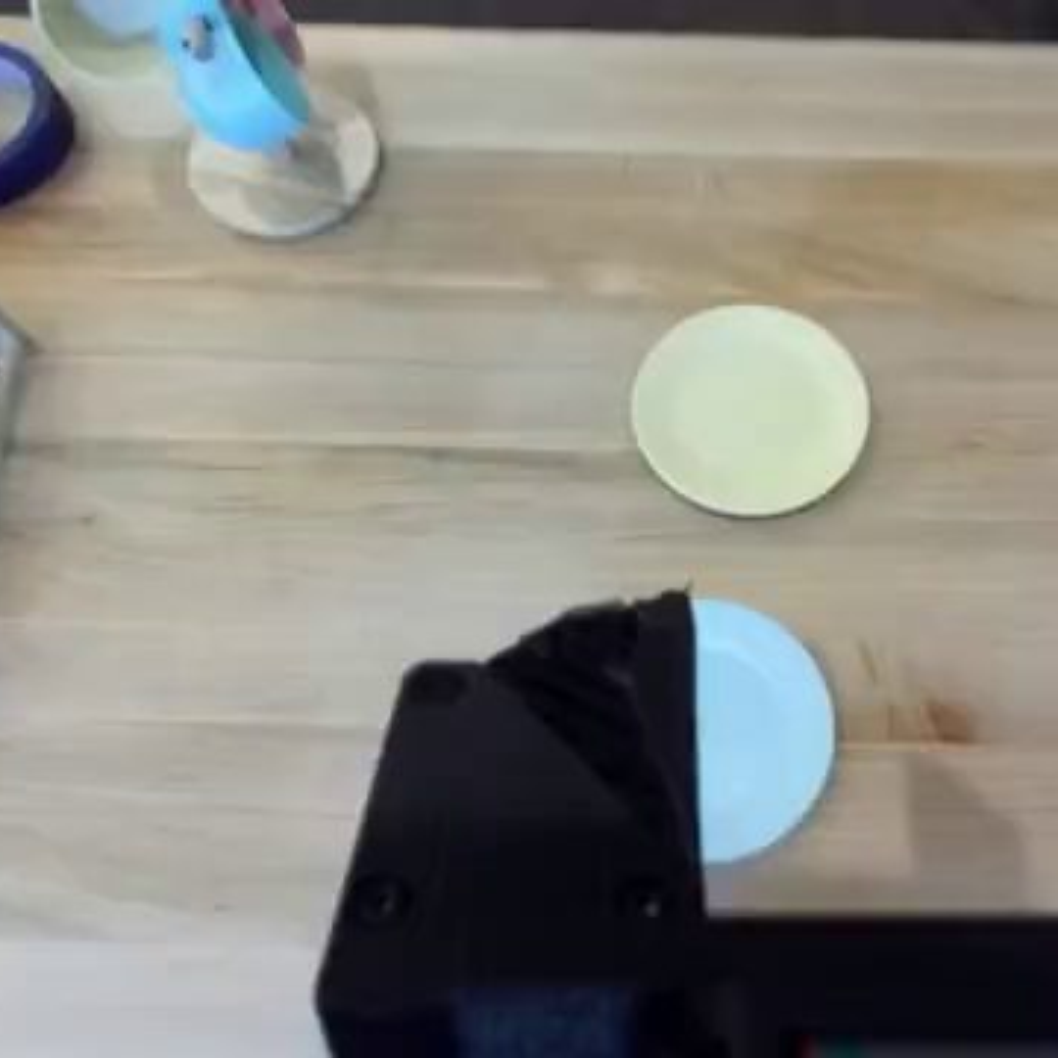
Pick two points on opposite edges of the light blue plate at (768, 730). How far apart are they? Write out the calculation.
True size ≈ 10.1 cm
Edge pixels: (762, 613), (769, 848)
Size in pixels = √((769 - 762)² + (848 - 613)²) = 235 px
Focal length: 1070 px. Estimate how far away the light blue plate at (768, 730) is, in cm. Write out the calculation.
Depth = focal length × true size / size in pixels = 1070 × 10.1 / 235 = 46.0 cm
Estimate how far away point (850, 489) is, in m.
0.513
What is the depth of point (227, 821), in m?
0.460
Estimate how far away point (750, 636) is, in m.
0.480
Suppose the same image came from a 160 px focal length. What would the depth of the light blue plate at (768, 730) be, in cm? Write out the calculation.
Depth = focal length × true size / size in pixels = 160 × 10.1 / 235 = 6.9 cm
